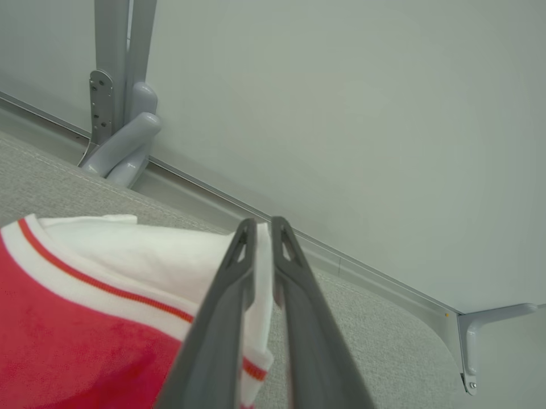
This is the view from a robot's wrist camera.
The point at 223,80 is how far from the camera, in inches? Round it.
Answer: About 16 inches from the camera.
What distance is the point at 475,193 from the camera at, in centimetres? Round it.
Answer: Estimated at 48 centimetres.
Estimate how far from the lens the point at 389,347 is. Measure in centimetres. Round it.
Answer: The camera is 29 centimetres from the point at 389,347.
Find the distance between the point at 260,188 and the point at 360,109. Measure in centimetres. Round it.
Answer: I get 24 centimetres.
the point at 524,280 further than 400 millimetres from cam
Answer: Yes.
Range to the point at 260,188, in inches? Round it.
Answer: The depth is 22 inches.
